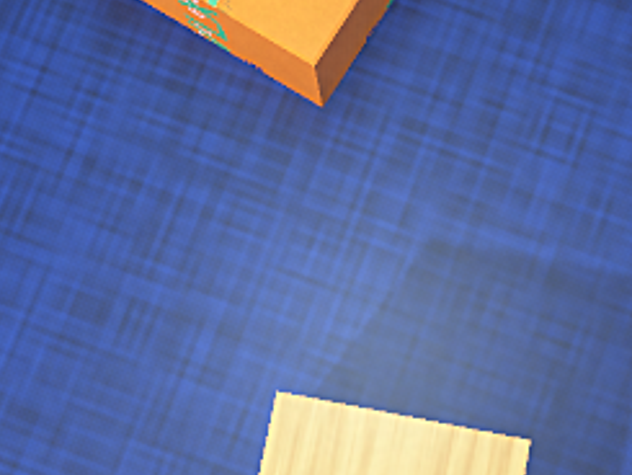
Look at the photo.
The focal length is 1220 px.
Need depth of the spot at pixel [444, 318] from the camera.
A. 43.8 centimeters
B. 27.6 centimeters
B
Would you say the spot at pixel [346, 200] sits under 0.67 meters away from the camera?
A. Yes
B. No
A
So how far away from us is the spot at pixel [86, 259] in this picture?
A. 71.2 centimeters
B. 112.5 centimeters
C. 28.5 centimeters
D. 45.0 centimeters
C
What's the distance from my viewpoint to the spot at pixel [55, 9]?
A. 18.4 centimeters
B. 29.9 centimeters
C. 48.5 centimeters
B
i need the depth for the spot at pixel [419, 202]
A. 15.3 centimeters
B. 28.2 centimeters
B
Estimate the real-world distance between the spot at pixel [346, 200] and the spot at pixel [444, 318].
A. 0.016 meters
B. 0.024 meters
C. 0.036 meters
C
